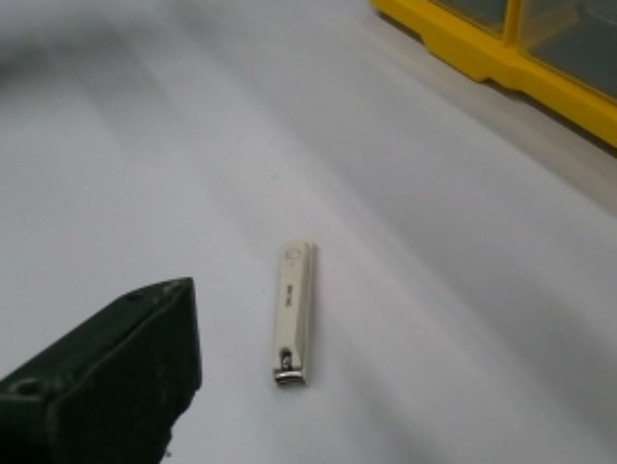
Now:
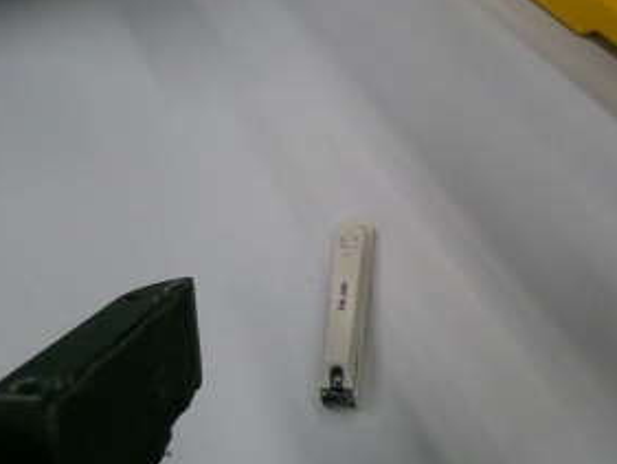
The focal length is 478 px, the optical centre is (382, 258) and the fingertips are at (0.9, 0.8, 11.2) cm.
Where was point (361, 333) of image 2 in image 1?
[306, 323]
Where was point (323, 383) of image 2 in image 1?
[275, 365]
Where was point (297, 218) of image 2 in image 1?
[249, 242]
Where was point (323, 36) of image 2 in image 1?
[266, 99]
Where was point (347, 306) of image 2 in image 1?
[293, 303]
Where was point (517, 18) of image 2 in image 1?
[427, 73]
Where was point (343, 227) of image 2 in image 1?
[288, 244]
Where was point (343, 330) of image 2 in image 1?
[290, 321]
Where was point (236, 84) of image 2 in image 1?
[191, 142]
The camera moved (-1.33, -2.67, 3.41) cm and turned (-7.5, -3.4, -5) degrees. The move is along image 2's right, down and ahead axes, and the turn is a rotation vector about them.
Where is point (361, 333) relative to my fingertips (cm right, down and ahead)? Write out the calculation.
Same point in image 1: (306, 323)
Lens distortion: small
Corrected for the turn = (306, 323) rotated by (7.5, 3.4, 5) degrees = (333, 254)
Disparity in y = 254 - 333 = -79 px
Pixels from centre = 254 - 258 = -4 px
Depth = (focal length * move down - pixels from centre * move ahead) / disparity = (478 * (-2.67) - (-4) * 3.41) / (-79) = (-1276.26 - (-13.64)) / (-79) = -1262.62 / (-79) = 16.0 cm
Right of the camera = (x - centre x) * depth / focal length = (361 - 382) * 16.0 / 478 = -0.7 cm
Down from the camera = (y - centre y) * depth / focal length = (333 - 258) * 16.0 / 478 = 2.5 cm
Offset = (right, down, depth) - fingertips = (-0.7, 2.5, 16.0) - (0.9, 0.8, 11.2) = (-1.6, 1.7, 4.8) cm
Between the fingers? no
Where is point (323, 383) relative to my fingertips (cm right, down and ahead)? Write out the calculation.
Same point in image 1: (275, 365)
Lens distortion: small
Corrected for the turn = (275, 365) rotated by (7.5, 3.4, 5) degrees = (300, 292)
Disparity in y = 292 - 383 = -91 px
Pixels from centre = 292 - 258 = 34 px
Depth = (focal length * move down - pixels from centre * move ahead) / disparity = (478 * (-2.67) - 34 * 3.41) / (-91) = (-1276.26 - 115.94) / (-91) = -1392.2 / (-91) = 15.3 cm
Right of the camera = (x - centre x) * depth / focal length = (323 - 382) * 15.3 / 478 = -1.9 cm
Down from the camera = (y - centre y) * depth / focal length = (383 - 258) * 15.3 / 478 = 4.0 cm
Offset = (right, down, depth) - fingertips = (-1.9, 4.0, 15.3) - (0.9, 0.8, 11.2) = (-2.8, 3.2, 4.1) cm
Between the fingers? no
